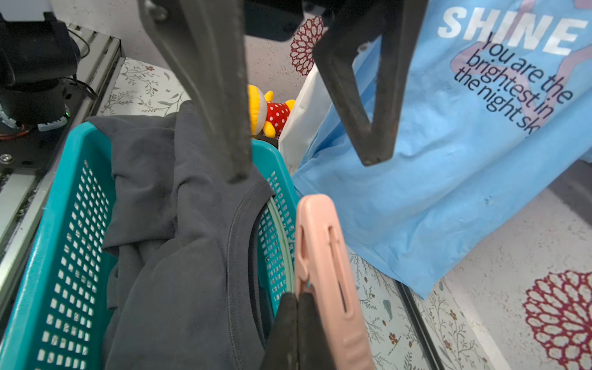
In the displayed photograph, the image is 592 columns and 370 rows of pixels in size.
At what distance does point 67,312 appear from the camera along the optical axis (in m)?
0.20

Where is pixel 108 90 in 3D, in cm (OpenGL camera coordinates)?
(-36.8, 17.3, -45.3)

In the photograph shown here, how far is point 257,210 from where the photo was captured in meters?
0.30

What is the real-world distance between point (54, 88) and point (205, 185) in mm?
265

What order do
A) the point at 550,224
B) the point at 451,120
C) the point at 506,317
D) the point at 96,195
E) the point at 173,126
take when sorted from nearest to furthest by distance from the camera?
the point at 96,195
the point at 173,126
the point at 451,120
the point at 550,224
the point at 506,317

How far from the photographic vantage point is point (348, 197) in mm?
433

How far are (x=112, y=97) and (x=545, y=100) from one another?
2.250ft

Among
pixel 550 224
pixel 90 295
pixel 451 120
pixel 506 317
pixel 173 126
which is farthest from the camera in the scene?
pixel 506 317

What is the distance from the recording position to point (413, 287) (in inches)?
17.65

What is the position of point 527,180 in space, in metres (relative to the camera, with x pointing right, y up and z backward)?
(0.322, 0.006, -0.323)

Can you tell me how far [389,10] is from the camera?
95mm

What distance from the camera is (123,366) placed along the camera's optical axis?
18.0cm

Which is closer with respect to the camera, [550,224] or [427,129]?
[427,129]

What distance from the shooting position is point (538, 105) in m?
0.28

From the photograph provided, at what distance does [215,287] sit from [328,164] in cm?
27.4

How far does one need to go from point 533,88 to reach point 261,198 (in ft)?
1.19

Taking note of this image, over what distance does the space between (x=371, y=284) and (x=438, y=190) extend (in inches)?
8.06

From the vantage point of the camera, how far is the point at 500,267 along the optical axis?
499 millimetres

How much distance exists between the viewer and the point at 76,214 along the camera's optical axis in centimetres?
22.9

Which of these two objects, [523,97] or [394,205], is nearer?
[523,97]

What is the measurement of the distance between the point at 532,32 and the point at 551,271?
408 mm

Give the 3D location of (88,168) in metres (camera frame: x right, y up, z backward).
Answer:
(-0.230, 0.018, -0.260)
